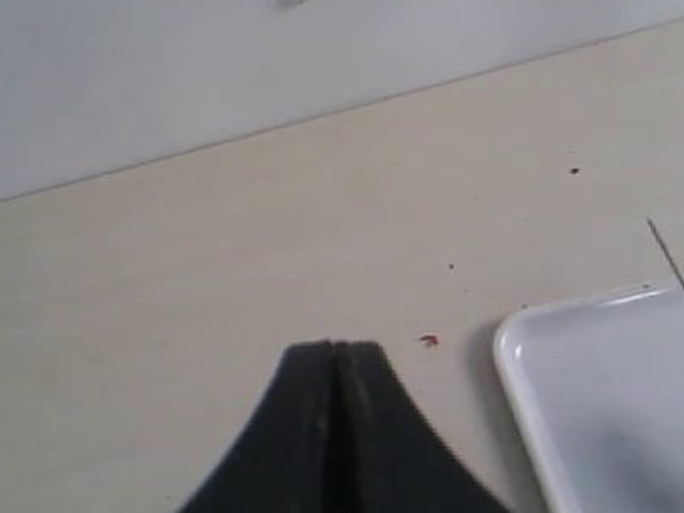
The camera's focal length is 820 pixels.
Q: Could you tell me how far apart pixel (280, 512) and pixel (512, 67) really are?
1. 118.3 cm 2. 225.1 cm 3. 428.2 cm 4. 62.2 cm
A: 4
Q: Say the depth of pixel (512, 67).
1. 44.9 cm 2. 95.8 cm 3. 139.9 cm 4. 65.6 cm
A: 4
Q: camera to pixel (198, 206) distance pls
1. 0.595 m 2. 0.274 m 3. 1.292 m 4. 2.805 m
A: 1
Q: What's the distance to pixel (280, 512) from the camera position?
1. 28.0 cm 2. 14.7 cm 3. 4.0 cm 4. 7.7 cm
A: 4
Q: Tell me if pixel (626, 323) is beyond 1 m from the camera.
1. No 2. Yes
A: 1
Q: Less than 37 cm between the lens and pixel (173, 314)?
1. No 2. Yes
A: 1
